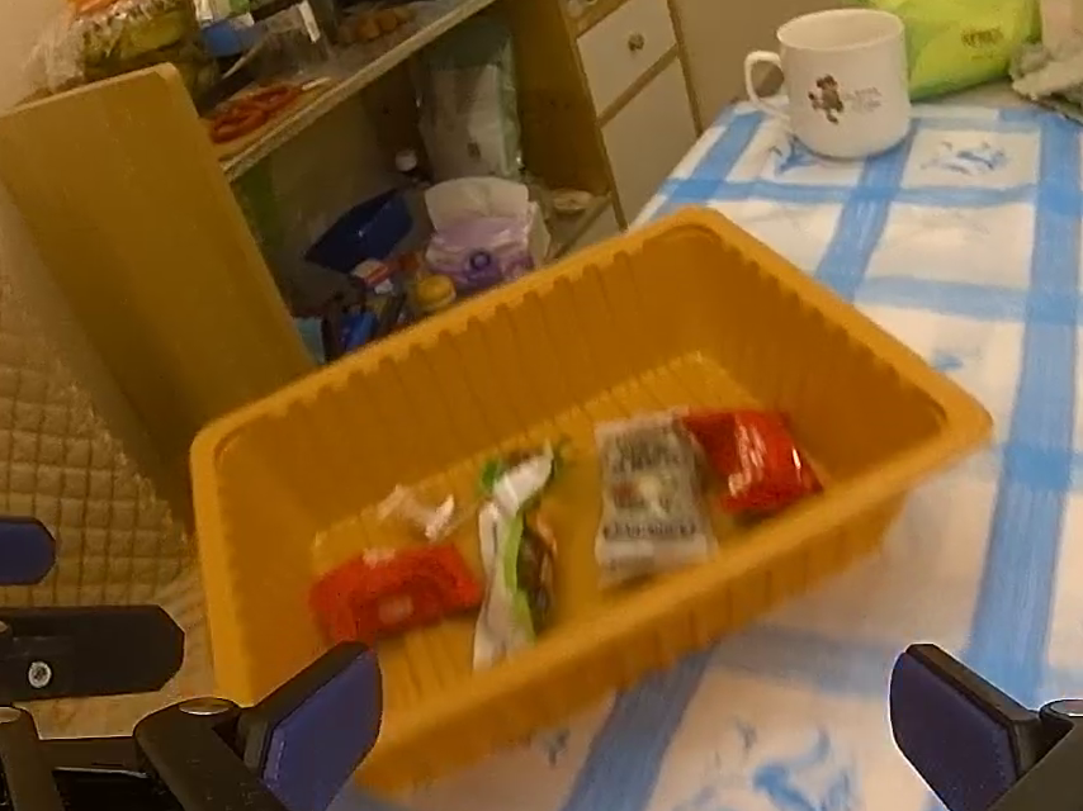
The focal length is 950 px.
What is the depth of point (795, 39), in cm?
60.1
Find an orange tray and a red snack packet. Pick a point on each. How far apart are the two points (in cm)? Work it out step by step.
Orange tray: pixel (685, 312), depth ≈ 46.6 cm
Red snack packet: pixel (755, 454), depth ≈ 36.9 cm
Difference across the image ≈ 7.1 cm
Depth difference = 46.6 − 36.9 = 9.7 cm
Straight-line distance = √(difference across the image² + depth difference²) = √(7.1² + 9.7²) = 12.0 cm
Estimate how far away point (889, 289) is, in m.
0.486
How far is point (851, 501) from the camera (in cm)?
29.8
